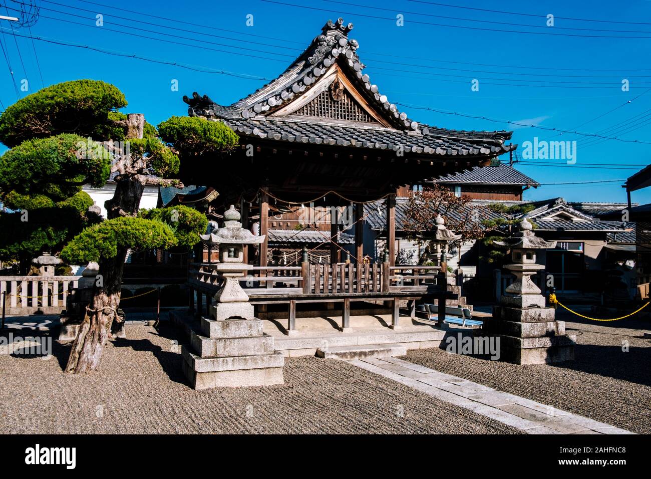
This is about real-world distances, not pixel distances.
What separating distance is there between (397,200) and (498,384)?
22533 millimetres

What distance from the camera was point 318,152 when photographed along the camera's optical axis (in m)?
10.9

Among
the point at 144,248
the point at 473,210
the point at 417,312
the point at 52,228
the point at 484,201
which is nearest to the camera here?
the point at 144,248

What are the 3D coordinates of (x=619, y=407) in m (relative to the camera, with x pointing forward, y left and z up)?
(6.94, -4.35, -2.49)

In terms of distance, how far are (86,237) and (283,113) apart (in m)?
6.57

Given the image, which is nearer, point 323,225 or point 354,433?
point 354,433

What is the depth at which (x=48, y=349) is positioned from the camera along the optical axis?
409 inches

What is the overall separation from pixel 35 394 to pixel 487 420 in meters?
6.71

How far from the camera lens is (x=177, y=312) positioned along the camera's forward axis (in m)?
15.6

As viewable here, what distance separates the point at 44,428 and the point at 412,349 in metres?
7.95

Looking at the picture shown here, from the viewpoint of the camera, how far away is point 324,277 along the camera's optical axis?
11.0 metres

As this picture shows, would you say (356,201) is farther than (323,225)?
No

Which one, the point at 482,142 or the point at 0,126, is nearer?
the point at 0,126

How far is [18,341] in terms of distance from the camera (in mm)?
11305

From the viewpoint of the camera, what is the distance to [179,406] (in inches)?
265

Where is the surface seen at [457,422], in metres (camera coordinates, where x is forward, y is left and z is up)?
(6.11, -1.72, -2.38)

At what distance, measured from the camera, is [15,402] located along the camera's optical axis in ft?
22.4

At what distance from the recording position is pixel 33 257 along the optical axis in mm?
17766

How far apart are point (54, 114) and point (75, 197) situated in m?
5.47

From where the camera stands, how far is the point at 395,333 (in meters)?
11.3

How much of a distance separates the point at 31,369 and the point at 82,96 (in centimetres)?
513

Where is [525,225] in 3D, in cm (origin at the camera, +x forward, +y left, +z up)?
(1048, -447, 32)

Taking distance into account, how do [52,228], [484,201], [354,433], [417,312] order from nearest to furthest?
1. [354,433]
2. [52,228]
3. [417,312]
4. [484,201]
